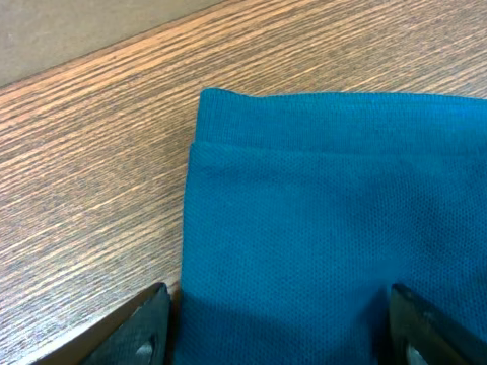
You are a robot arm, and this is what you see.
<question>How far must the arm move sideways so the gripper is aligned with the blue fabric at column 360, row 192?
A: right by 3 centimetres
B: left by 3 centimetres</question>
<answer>A</answer>
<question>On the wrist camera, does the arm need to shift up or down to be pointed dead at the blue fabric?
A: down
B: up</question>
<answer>B</answer>
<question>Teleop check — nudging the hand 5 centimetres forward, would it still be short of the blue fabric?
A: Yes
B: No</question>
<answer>B</answer>
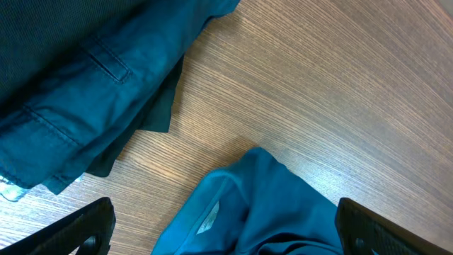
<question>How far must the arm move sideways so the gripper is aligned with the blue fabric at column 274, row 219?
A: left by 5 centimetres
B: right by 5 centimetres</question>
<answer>B</answer>
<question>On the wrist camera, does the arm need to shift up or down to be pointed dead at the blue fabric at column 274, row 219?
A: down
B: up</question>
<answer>A</answer>
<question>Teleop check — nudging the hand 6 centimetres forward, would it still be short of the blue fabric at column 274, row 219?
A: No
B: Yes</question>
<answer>B</answer>
